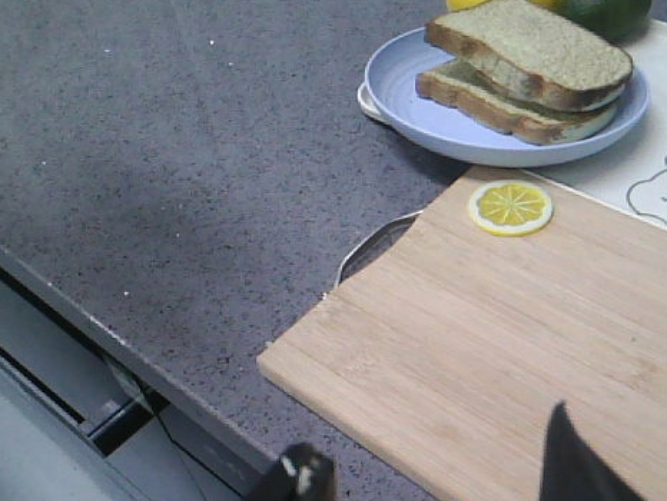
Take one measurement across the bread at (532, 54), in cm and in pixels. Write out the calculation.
True size ≈ 14.8 cm
Edge pixels: (448, 13), (616, 96)
Size in pixels = sqrt((616 - 448)^2 + (96 - 13)^2) = 187 px
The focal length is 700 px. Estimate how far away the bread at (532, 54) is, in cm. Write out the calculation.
Distance from the camera = focal length * true size / size in pixels = 700 * 14.8 / 187 = 55.4 cm
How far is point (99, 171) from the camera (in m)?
0.57
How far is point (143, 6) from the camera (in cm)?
76.7
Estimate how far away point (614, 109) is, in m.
0.54
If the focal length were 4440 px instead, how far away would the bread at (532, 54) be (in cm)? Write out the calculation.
Distance from the camera = focal length * true size / size in pixels = 4440 * 14.8 / 187 = 351.4 cm
